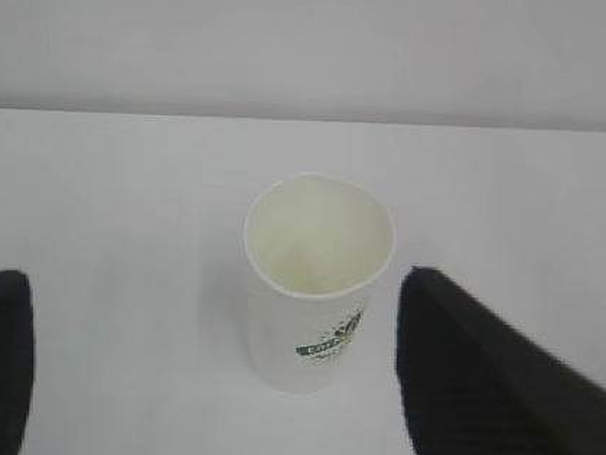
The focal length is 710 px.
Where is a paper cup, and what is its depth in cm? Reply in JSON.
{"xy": [319, 237], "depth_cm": 44.1}
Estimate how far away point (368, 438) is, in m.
0.416
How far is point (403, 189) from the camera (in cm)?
57.2
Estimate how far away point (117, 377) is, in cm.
43.9
